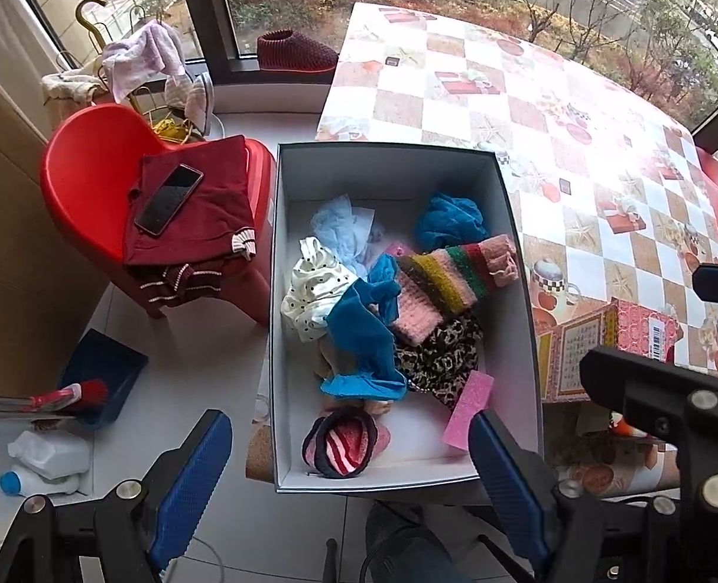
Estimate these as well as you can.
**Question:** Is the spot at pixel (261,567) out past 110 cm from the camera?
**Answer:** no

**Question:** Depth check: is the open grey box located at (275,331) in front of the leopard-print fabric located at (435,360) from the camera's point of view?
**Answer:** yes

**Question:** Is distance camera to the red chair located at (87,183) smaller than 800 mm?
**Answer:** yes

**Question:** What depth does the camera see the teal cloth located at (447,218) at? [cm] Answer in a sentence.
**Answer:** From the lens, the teal cloth located at (447,218) is about 32.7 cm away.

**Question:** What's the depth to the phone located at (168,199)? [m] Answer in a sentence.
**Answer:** In camera coordinates, the phone located at (168,199) has a depth of 0.644 m.

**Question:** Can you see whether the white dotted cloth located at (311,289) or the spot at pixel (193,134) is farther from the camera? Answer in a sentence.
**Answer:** Out of the white dotted cloth located at (311,289) and the spot at pixel (193,134), the one further from the camera is the spot at pixel (193,134).

